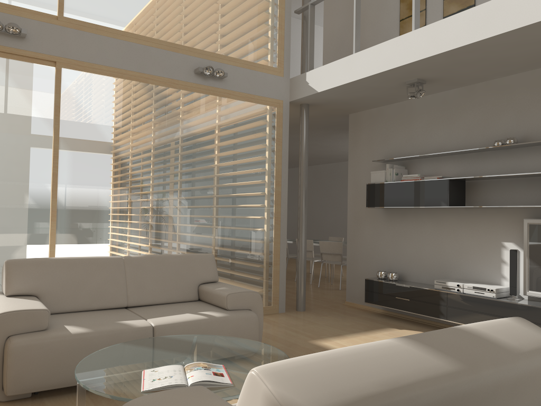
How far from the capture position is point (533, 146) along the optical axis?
14.9 ft

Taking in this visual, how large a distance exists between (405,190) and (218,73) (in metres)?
2.54

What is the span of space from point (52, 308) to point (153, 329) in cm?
84

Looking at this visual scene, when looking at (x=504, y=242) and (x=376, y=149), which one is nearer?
(x=504, y=242)

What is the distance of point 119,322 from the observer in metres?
3.39

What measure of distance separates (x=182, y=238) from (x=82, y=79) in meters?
1.92

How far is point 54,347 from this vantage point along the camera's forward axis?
300 cm

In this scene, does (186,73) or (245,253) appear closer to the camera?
(186,73)

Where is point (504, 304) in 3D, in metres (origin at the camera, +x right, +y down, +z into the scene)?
(2.21, 0.96, 4.44)

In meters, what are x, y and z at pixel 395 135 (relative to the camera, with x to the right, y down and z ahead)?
(1.60, -0.86, 5.99)

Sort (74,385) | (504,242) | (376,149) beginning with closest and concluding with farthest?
1. (74,385)
2. (504,242)
3. (376,149)

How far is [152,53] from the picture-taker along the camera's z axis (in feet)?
16.5

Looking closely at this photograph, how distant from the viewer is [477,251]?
5000mm

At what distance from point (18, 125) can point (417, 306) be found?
4490 millimetres

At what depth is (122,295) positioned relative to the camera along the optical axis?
12.7 ft

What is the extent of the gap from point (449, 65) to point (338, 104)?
6.08 ft

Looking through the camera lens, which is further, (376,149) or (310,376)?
(376,149)

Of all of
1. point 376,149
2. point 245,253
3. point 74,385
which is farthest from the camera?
point 376,149

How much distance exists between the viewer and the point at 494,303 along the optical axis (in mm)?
4515

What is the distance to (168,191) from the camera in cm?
510

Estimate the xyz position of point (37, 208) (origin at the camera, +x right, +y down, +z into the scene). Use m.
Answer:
(-2.18, 0.05, 4.40)

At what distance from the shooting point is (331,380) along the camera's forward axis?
1130mm

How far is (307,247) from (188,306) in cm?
487
